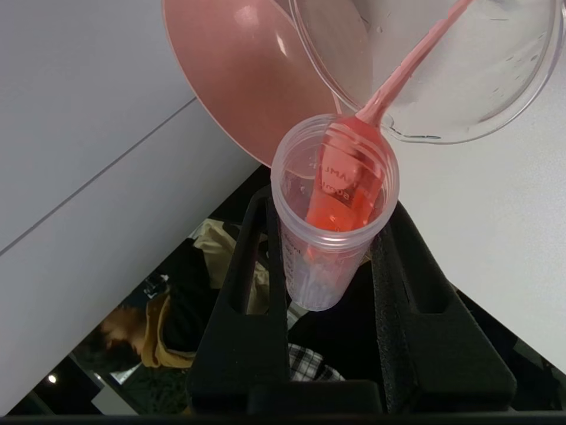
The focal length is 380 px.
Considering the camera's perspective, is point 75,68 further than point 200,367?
Yes

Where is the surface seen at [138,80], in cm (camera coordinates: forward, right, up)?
(36.4, -13.7, 12.6)

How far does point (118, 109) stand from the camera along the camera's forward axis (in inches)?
14.44

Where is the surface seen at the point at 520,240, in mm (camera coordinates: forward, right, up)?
(282, 180, -21)

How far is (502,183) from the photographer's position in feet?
0.842

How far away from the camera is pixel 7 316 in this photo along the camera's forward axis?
0.449 meters

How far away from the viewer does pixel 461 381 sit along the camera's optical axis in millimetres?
64

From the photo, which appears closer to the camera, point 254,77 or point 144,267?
point 254,77

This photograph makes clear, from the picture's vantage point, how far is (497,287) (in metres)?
0.342

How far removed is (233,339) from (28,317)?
1.729 ft

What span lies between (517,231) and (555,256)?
1.19 inches

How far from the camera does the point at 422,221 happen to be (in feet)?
1.155

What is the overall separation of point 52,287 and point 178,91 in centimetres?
29.3

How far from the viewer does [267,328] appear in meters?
0.077

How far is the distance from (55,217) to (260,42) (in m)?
0.279

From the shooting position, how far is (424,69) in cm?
23.7

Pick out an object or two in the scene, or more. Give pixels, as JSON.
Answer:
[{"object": "beaker", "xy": [509, 89]}, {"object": "red test tube", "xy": [332, 206]}]

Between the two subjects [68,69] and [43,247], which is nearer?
[68,69]
